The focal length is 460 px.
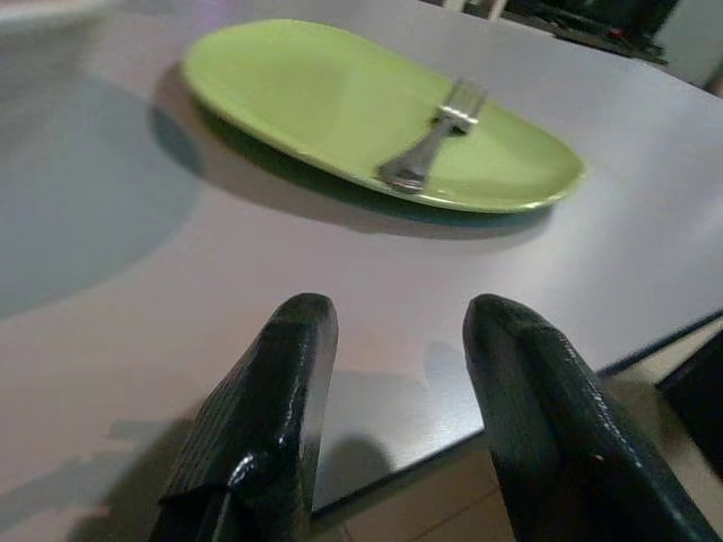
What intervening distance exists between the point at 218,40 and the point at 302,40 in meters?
0.066

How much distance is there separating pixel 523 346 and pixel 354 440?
0.051m

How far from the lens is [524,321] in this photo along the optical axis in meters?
0.083

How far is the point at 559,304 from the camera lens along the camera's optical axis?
18.1cm

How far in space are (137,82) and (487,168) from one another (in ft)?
0.578

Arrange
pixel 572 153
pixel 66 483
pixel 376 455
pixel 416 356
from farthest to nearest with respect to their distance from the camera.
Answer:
1. pixel 572 153
2. pixel 416 356
3. pixel 376 455
4. pixel 66 483

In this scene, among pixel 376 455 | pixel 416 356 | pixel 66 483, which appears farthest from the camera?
pixel 416 356

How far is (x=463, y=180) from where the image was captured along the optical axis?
227mm

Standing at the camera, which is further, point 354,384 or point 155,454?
point 354,384

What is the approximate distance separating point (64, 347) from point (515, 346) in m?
0.096

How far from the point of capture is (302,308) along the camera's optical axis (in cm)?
9.6

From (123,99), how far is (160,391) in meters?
0.142

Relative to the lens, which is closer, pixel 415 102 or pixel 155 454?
pixel 155 454

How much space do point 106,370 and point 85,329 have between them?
13mm

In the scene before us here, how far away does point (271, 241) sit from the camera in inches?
6.03

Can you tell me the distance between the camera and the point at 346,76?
284 mm

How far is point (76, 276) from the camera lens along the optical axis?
0.118m

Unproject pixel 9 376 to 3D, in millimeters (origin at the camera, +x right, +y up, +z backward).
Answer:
(-74, -21, -95)

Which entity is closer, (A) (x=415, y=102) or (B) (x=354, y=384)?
(B) (x=354, y=384)

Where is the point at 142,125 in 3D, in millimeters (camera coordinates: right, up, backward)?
(-88, 59, -180)

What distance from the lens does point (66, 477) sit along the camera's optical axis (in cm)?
8.5

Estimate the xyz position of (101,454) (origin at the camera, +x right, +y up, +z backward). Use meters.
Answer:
(-0.052, -0.035, -0.090)

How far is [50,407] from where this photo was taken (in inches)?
3.66
